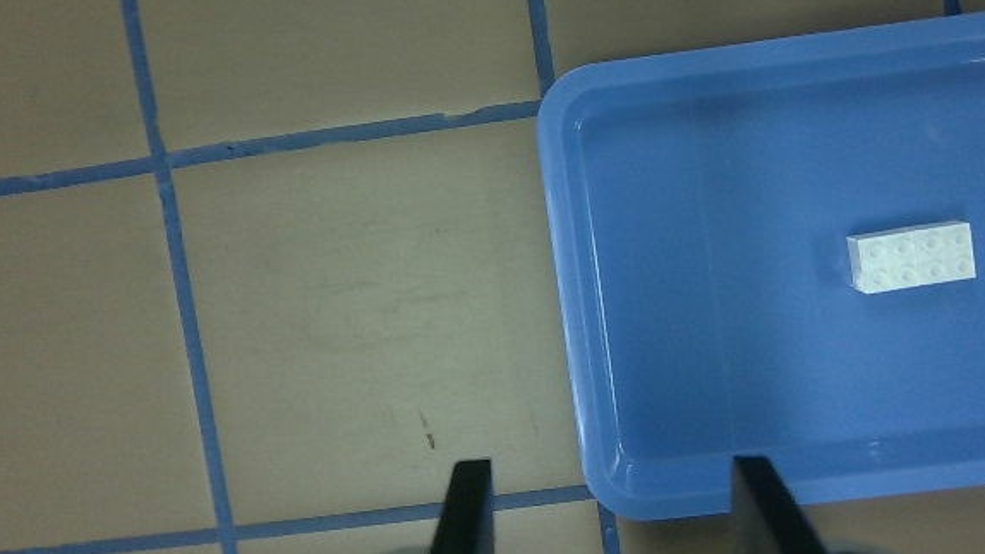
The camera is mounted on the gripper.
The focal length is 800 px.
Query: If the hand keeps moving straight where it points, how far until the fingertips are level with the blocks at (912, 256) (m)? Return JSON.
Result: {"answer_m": 0.297}
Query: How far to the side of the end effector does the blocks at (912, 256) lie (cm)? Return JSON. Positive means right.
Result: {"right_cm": 19.3}
